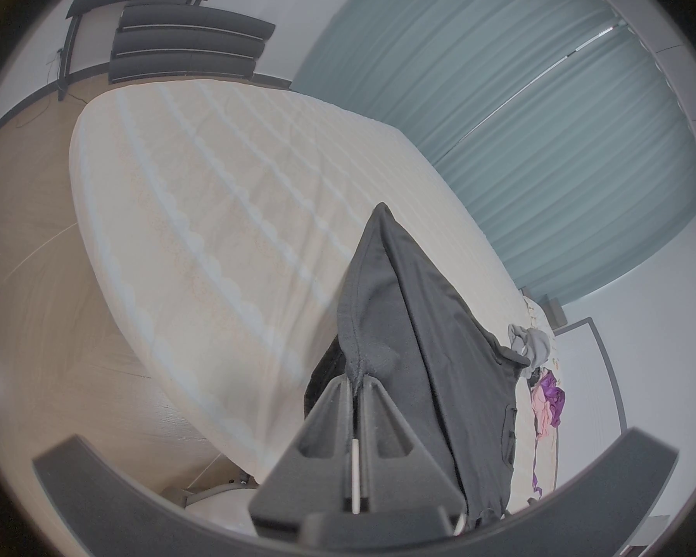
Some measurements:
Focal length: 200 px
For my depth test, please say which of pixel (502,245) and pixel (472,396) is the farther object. pixel (502,245)
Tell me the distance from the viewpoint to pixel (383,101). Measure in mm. 1293
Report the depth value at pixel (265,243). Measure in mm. 205
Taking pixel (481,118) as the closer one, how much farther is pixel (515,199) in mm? 158
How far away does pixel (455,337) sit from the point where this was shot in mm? 327
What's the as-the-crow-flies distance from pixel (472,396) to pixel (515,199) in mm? 1593
